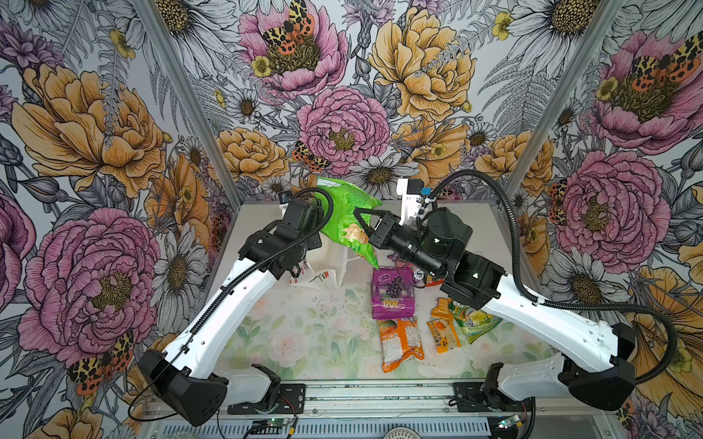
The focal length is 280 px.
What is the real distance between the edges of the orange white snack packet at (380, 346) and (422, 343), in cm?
12.6
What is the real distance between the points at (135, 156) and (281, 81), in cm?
45.9
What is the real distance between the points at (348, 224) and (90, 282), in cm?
54.8
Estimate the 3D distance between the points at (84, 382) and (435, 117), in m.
1.160
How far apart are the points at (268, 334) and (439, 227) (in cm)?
67.8
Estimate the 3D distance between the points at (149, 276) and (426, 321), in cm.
81.0
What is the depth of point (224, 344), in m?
0.435
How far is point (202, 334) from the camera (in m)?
0.408
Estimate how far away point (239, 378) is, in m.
0.537
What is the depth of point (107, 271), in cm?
61.6
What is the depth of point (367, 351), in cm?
83.8
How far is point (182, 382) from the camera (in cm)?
37.3
